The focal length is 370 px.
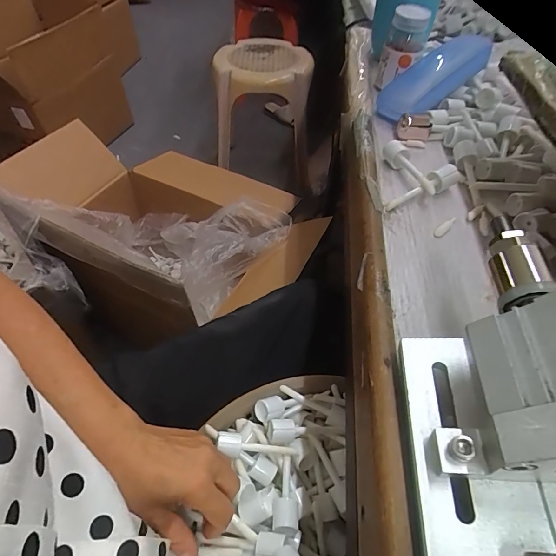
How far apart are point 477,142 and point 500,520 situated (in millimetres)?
322

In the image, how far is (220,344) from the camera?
388mm

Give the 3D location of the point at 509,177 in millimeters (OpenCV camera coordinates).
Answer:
(215, -93, 344)

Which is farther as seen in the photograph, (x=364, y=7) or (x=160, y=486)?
(x=364, y=7)

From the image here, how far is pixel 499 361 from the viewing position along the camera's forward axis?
167mm

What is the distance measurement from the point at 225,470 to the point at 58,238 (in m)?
0.53

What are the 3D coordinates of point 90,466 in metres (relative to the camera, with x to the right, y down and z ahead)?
(-0.100, 0.100, 0.197)

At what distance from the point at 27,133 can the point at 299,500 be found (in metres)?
1.56

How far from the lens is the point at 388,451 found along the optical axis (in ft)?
0.65

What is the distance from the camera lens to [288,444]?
1.125 feet

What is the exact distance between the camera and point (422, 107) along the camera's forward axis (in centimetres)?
38.3

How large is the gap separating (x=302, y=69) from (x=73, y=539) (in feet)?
4.24

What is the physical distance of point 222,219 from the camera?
2.877 feet

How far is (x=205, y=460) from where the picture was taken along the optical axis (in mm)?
274

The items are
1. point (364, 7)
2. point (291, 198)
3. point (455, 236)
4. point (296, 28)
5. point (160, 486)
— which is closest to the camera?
point (160, 486)

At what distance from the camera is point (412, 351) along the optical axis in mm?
217

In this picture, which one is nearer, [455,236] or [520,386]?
[520,386]

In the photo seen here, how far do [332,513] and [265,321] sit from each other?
7.27 inches

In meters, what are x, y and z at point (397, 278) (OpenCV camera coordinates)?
(0.090, 0.001, 0.279)

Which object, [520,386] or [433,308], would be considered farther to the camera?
[433,308]

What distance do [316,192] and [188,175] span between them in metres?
0.51

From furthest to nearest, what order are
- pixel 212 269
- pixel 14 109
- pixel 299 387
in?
1. pixel 14 109
2. pixel 212 269
3. pixel 299 387

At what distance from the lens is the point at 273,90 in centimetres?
120.7
